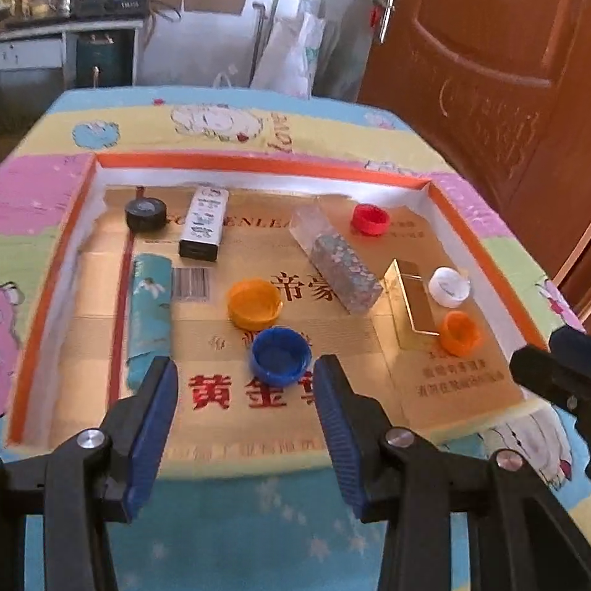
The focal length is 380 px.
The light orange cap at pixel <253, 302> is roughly 0.032 meters across.
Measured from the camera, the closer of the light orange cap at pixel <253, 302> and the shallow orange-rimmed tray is the shallow orange-rimmed tray.
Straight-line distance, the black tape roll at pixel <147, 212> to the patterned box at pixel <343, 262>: 0.134 meters.
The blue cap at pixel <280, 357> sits 0.192 meters from the camera.
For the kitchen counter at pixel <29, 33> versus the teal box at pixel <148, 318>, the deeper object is the kitchen counter.
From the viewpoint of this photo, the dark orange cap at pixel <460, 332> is 0.221 meters away.
